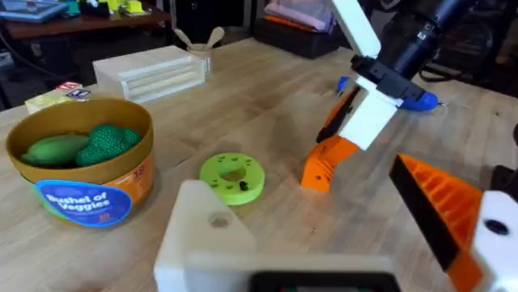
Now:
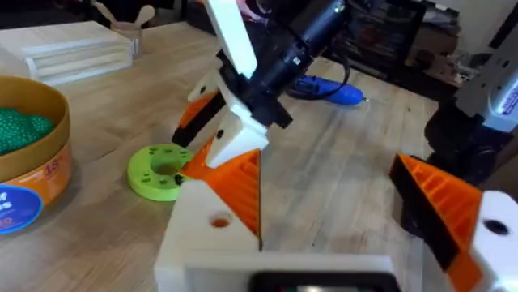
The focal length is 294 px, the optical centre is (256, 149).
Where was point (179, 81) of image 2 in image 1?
[245, 94]
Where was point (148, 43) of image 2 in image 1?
[218, 61]
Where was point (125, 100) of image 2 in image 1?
[198, 114]
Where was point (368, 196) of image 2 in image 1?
hidden
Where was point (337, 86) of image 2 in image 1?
hidden
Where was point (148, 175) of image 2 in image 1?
[216, 181]
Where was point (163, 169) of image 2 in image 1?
[229, 176]
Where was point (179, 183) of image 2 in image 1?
[243, 189]
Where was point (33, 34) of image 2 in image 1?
[126, 61]
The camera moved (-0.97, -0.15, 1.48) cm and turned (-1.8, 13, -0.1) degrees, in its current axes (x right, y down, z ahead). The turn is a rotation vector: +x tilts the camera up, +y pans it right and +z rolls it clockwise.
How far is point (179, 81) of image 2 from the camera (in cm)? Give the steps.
In image 1: (245, 94)
Lens distortion: small
Corrected for the turn = (245, 94) rotated by (1.8, -13, 0.1) degrees = (176, 82)
Parallax in x = 176 − 179 = -3 px, too small to triangulate
Depth ≈ 59.0 cm
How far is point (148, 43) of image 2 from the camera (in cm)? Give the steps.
In image 1: (218, 61)
Lens distortion: small
Corrected for the turn = (218, 61) rotated by (1.8, -13, 0.1) degrees = (146, 45)
Parallax in x = 146 − 148 = -2 px, too small to triangulate
Depth ≈ 70.6 cm
